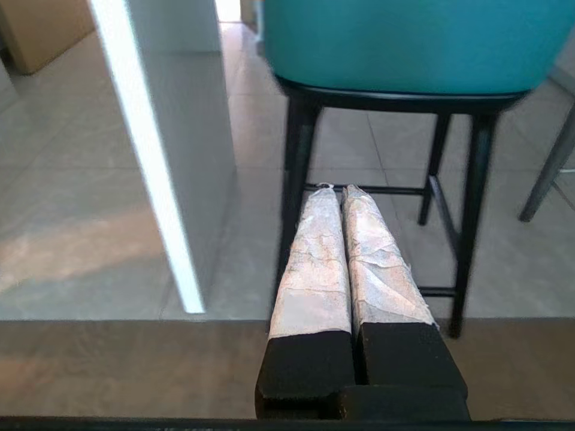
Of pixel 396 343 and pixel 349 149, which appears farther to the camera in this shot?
pixel 349 149

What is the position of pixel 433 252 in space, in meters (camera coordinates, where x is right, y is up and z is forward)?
(0.394, -0.101, 1.027)

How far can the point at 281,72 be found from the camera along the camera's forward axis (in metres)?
0.503

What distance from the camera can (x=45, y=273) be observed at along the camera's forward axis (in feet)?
3.211

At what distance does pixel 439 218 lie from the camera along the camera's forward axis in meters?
1.134

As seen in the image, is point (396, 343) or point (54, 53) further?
point (54, 53)

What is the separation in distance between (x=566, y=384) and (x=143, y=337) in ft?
2.887

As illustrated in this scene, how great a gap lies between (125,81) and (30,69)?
6.094 ft

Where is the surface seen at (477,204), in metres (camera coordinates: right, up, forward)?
(0.320, 0.018, 0.641)

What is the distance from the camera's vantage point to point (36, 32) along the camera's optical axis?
2.007 metres

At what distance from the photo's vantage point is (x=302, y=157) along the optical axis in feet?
2.005

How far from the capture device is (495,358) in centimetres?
79.2

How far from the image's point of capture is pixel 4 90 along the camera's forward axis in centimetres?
167.9

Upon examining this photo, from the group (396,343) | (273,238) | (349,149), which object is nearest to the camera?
(396,343)

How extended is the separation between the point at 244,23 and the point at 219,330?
2287 mm

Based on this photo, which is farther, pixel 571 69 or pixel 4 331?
pixel 571 69

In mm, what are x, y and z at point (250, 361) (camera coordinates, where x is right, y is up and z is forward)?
(-77, -303, 805)

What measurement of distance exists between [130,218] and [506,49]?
3.322 ft

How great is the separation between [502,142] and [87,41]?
7.662ft

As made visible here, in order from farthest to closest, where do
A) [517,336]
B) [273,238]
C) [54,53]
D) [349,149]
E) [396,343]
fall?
[54,53] > [349,149] > [273,238] > [517,336] > [396,343]

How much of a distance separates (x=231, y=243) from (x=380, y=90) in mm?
681

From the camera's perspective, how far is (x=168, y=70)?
617 millimetres

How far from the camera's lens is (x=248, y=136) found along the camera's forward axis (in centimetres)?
150.9
